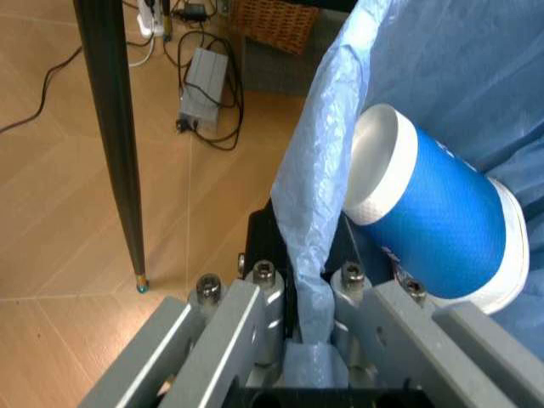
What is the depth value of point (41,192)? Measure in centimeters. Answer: 81.3 centimeters
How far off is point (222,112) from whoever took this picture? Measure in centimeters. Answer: 104.3 centimeters
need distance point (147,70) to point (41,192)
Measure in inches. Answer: 18.7 inches
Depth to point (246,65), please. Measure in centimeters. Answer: 104.5 centimeters
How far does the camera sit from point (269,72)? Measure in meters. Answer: 1.063 meters
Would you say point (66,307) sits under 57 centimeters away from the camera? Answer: no
